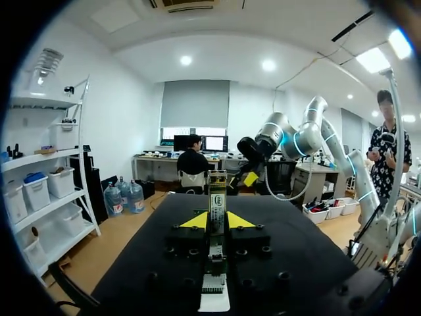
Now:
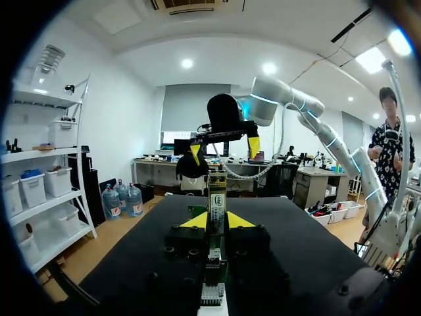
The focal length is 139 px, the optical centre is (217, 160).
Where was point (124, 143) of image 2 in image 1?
[124, 140]
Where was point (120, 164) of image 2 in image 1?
[120, 161]
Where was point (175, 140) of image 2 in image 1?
[175, 136]
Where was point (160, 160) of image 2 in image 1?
[161, 157]
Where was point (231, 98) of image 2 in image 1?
moved
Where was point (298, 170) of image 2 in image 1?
[297, 166]
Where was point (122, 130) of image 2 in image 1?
[122, 127]
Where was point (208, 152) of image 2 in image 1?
[207, 147]
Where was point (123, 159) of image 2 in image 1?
[123, 156]
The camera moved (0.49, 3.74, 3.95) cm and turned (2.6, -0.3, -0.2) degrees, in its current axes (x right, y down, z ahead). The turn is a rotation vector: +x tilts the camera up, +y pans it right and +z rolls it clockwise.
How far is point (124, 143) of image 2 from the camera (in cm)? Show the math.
Same point in image 1: (124, 140)
Lens distortion: too large to triangulate
Depth ≈ 219.5 cm
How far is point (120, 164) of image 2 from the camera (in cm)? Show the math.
Same point in image 1: (120, 161)
Lens distortion: too large to triangulate
Depth ≈ 208.8 cm
